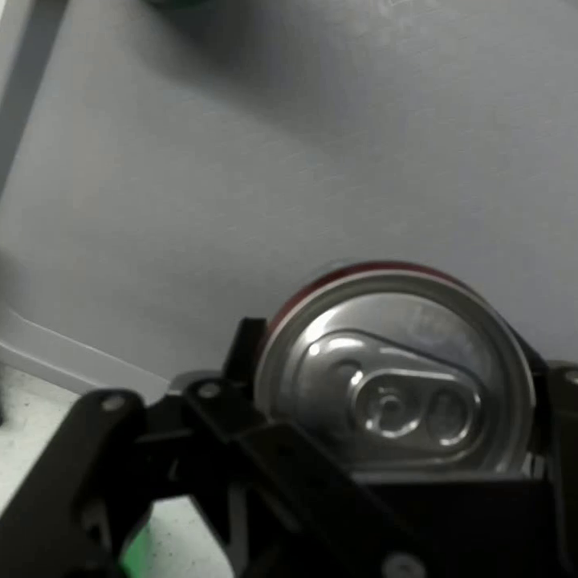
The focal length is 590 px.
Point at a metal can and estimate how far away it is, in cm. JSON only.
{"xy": [393, 372], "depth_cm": 12.7}
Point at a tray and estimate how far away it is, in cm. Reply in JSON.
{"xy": [222, 143], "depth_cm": 28.8}
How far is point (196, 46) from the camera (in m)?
0.273
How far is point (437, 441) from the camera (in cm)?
12.6
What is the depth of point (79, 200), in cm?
29.7
